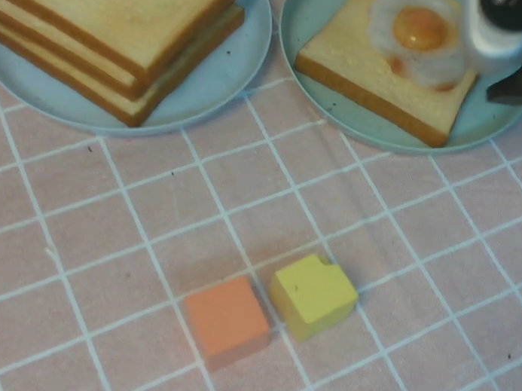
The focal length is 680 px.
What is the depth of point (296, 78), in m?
0.476
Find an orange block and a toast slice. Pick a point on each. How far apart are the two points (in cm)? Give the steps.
Orange block: pixel (223, 309), depth ≈ 36.9 cm
Toast slice: pixel (132, 111), depth ≈ 42.9 cm
Offset across the image ≈ 13.5 cm
Depth offset = 42.9 - 36.9 = 6.0 cm
Straight-line distance = √(offset across the image² + depth offset²) = √(13.5² + 6.0²) = 14.8 cm
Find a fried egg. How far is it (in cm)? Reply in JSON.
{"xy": [413, 21], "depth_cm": 49.1}
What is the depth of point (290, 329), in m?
0.407
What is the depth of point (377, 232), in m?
0.461
